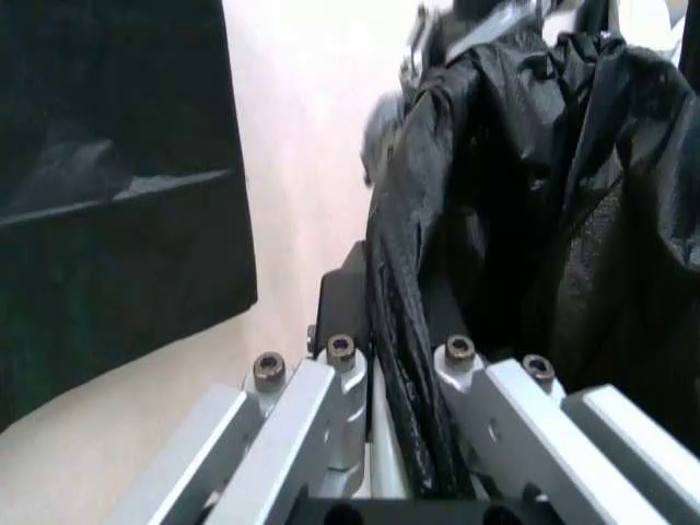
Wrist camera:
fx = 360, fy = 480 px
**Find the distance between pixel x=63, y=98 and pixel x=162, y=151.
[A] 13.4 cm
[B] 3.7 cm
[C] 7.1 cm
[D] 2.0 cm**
C

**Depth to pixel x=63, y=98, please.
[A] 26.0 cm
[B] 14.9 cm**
A

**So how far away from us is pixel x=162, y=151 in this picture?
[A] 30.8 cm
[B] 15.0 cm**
A

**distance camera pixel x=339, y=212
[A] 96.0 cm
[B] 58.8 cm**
B

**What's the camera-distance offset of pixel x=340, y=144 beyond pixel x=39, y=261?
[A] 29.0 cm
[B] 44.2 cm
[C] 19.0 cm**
A

